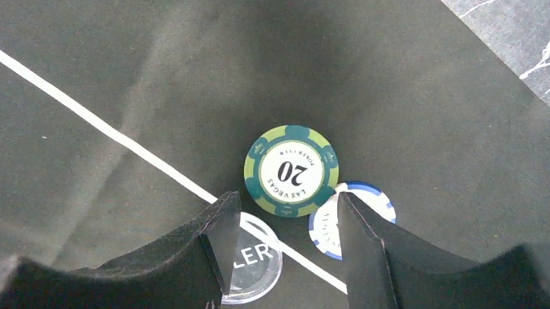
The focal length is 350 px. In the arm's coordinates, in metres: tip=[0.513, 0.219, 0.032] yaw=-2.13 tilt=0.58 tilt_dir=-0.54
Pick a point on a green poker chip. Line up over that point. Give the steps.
Green poker chip: at (291, 161)
Going straight down, the gripper lands at: (288, 194)
Offset right in the picture ~ 0.001 m
Offset up in the picture ~ 0.016 m
Picture right, in the arm's axes = (cos(yaw), sin(yaw)) = (cos(-2.13), sin(-2.13)) = (-0.531, -0.848)
Picture up, in the arm's axes = (-sin(yaw), cos(yaw)) = (0.848, -0.531)
Move = offset right * picture right + offset up * picture up = 0.001 * (-0.531, -0.848) + 0.016 * (0.848, -0.531) = (0.013, -0.009) m
Goal = tip + move = (0.513, 0.219) + (0.013, -0.009) = (0.526, 0.210) m
Distance to move = sqrt(0.013**2 + (-0.009)**2) = 0.016 m
Lined up to begin with (within 0.02 m)? 0.016 < 0.02, so yes
